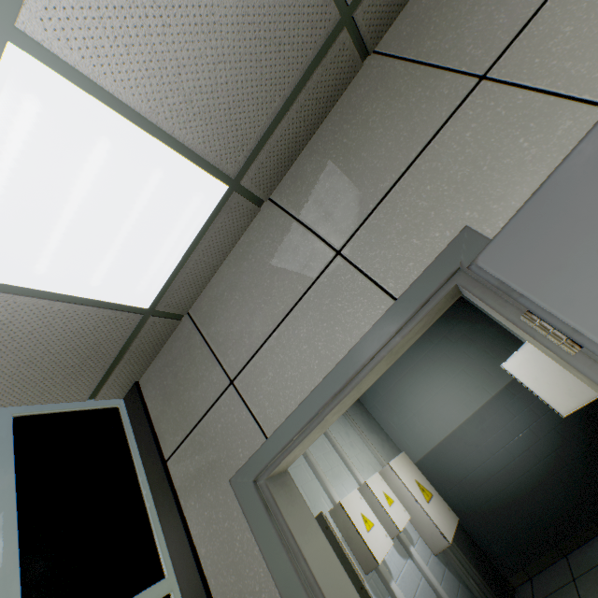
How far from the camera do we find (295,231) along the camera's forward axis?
1.76 meters

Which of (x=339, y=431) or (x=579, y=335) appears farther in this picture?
(x=339, y=431)

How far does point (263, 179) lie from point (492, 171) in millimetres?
1192

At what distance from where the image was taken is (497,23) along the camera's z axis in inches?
52.4

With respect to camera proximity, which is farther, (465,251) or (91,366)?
(91,366)

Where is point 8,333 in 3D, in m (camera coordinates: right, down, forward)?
(-1.51, 0.18, 1.55)

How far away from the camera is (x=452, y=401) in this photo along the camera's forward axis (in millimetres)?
4371

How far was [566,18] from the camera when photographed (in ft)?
3.88

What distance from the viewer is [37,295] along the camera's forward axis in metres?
1.53

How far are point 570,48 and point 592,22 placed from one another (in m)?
0.10

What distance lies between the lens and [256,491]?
1523mm

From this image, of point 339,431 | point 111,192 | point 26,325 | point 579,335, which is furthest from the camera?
point 339,431

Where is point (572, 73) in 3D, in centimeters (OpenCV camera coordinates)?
(104, -86, 113)

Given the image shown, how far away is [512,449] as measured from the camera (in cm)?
389

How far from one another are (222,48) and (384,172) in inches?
35.6

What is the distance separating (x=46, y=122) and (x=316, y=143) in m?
1.28

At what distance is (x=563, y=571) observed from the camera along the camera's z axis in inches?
128

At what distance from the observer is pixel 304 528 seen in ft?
4.79

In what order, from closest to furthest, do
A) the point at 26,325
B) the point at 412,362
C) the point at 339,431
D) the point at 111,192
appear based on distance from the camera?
1. the point at 111,192
2. the point at 26,325
3. the point at 339,431
4. the point at 412,362

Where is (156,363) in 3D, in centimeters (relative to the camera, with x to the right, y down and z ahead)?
(-109, 49, 228)

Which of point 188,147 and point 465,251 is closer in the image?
point 465,251

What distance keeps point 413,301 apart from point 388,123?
956mm

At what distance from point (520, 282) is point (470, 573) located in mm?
4014
